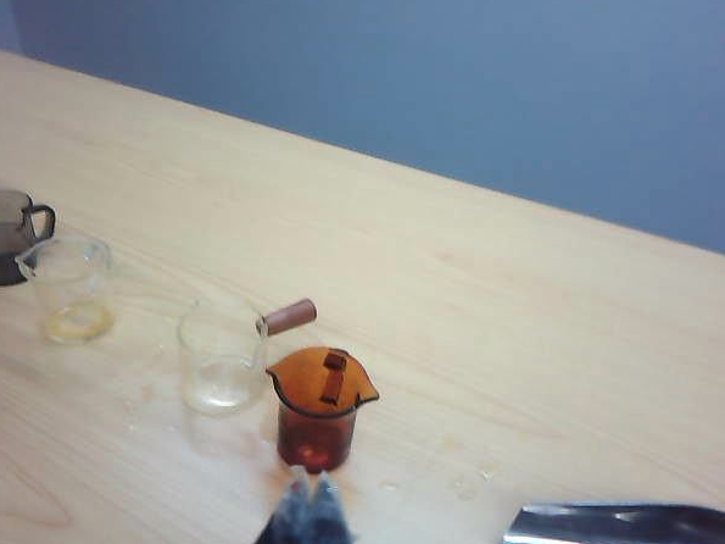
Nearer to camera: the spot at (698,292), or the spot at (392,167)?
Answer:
The spot at (698,292).
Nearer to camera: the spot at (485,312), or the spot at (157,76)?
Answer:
The spot at (485,312).
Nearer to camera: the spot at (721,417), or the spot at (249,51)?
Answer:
The spot at (721,417).
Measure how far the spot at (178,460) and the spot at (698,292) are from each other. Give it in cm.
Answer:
Approximately 54.6 centimetres.
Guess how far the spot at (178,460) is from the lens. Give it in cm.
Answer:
Approximately 35.4 centimetres.
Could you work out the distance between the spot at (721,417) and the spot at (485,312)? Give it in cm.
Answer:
Approximately 20.5 centimetres.
